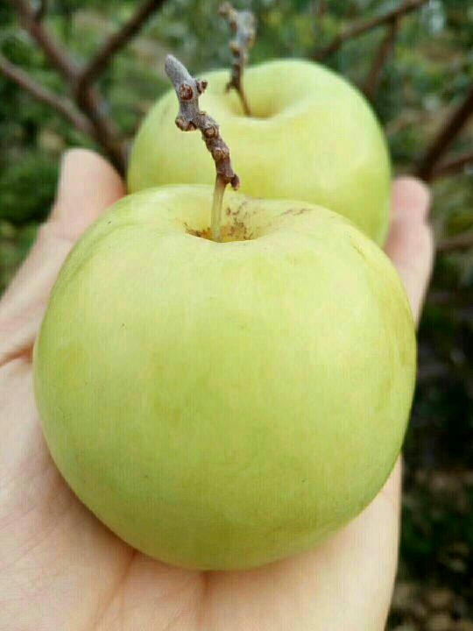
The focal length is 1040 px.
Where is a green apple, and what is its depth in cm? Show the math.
Pixel: (223, 374)
Edges: (47, 308), (399, 440)
Size in the image = sqrt((399 - 47)^2 + (440 - 308)^2) = 376 px
Real size ≈ 7.3 cm
Depth = focal length * real size / size in the image = 1040 * 7.3 / 376 = 20.2 cm
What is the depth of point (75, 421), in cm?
20.4
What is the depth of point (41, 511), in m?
0.225
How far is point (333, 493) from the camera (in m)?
0.205
